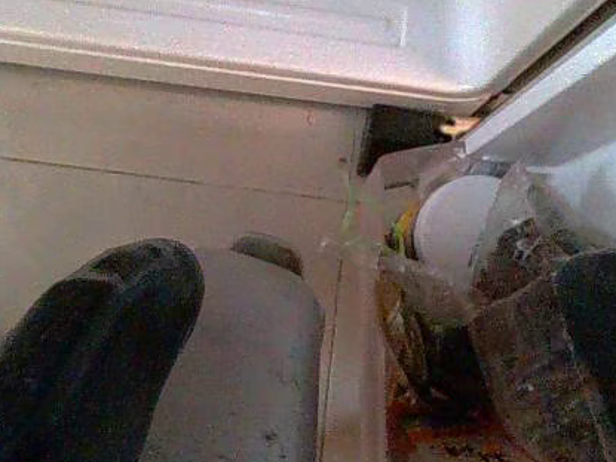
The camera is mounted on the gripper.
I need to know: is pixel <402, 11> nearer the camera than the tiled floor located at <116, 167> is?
Yep.
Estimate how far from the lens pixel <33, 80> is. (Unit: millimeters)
Estimated at 551mm.
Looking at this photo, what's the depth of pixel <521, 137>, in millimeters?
Maybe 337mm.
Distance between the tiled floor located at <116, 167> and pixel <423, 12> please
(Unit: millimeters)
Roughly 303mm in a straight line.
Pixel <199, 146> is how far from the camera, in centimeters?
55.6cm or so.
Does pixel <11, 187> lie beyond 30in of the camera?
Nope.
